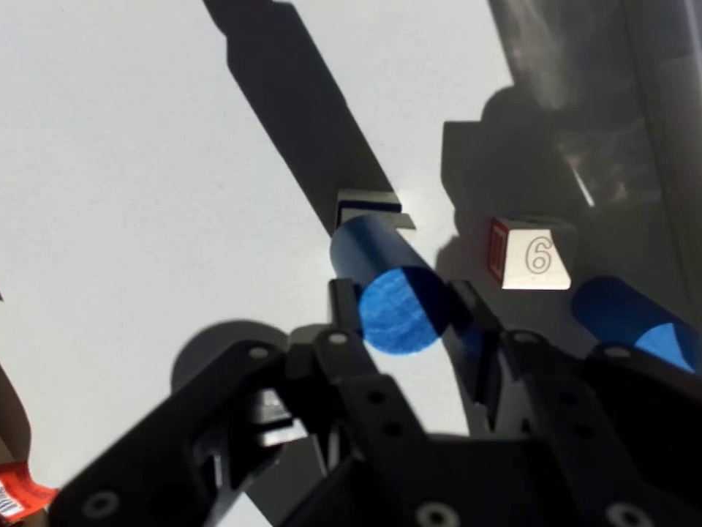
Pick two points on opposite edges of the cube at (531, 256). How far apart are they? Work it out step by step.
True span ≈ 3.5 cm
Edge pixels: (531, 216), (531, 289)
Span in the image = 289 - 216 = 73 px
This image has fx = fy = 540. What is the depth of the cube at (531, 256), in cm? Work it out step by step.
Distance from the camera = focal length * true span / span in the image = 540 * 3.5 / 73 = 25.9 cm
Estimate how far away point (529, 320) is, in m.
0.28
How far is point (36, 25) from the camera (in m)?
0.26
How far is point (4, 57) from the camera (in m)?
0.26
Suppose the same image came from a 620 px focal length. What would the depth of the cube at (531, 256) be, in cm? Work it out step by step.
Distance from the camera = focal length * true span / span in the image = 620 * 3.5 / 73 = 29.7 cm
